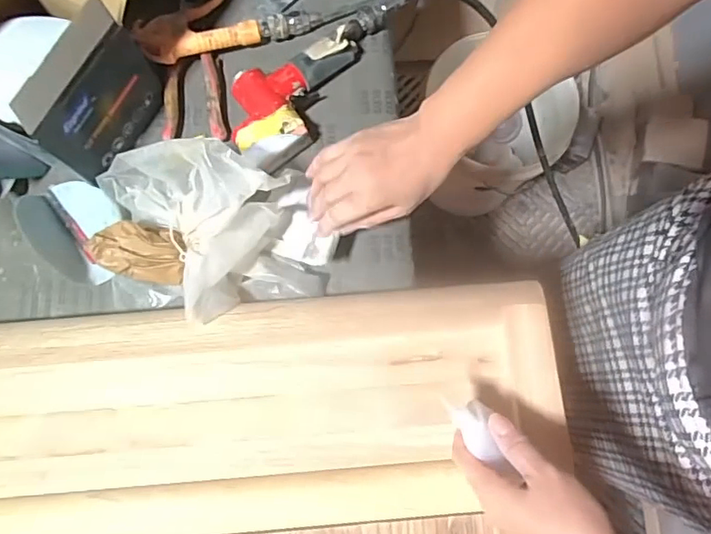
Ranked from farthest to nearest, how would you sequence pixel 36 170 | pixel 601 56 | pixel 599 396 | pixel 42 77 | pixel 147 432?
pixel 599 396, pixel 36 170, pixel 147 432, pixel 42 77, pixel 601 56

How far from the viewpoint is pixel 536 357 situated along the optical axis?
458mm

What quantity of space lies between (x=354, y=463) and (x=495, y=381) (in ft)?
0.480

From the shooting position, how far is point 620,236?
1.927ft

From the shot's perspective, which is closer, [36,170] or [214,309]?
[214,309]

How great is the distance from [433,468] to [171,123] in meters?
0.433

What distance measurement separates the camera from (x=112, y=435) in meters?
0.460

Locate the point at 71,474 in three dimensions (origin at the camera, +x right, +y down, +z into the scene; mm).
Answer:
(-251, 183, 453)

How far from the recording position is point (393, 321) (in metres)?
0.476

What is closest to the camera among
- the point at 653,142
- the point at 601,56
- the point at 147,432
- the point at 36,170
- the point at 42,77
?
the point at 601,56

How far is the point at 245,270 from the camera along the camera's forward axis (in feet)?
1.613

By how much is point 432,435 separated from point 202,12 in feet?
1.657

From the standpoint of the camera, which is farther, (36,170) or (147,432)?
(36,170)

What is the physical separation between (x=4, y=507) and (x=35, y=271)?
0.220m

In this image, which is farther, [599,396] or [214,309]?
[599,396]

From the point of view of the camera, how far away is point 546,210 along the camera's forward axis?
1364 mm

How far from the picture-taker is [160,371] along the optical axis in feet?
1.548

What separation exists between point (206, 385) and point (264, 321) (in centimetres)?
7.9

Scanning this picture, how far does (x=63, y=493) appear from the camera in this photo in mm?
449

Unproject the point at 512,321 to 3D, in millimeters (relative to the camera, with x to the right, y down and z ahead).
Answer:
(143, 49, 468)

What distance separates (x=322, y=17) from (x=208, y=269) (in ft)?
1.046

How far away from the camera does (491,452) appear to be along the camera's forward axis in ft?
1.262

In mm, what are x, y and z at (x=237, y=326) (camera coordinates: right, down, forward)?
(-107, 54, 466)
